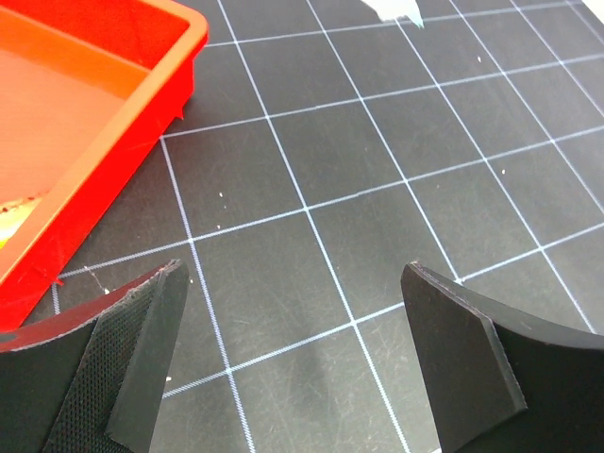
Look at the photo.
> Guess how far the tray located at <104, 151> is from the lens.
24 centimetres
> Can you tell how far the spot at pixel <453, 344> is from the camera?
10 centimetres
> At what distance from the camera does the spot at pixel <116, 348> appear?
9 centimetres
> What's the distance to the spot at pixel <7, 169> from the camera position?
30 centimetres
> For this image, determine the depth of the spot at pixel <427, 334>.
12 centimetres
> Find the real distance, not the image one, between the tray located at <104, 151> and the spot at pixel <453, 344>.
23 centimetres
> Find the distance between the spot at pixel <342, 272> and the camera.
32 centimetres
